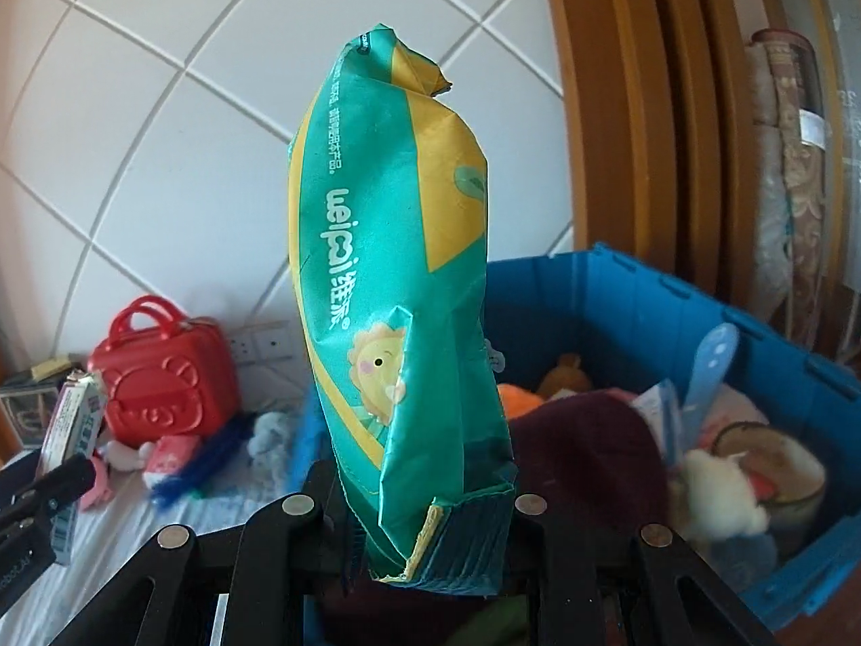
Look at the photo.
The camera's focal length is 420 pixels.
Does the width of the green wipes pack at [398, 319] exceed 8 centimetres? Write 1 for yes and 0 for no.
0
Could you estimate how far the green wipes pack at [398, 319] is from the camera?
Close to 2.7 inches.
